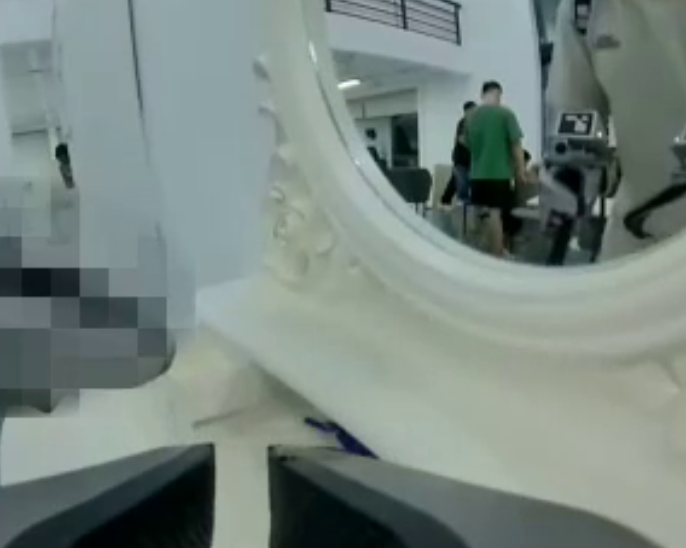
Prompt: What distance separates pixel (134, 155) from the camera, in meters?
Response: 1.062

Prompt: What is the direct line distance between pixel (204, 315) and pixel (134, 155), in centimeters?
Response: 92.5

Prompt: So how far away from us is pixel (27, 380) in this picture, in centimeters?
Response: 9.6

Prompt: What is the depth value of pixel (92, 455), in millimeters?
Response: 301

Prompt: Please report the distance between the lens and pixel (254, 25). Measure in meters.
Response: 0.431

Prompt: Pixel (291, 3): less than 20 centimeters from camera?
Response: Nope.

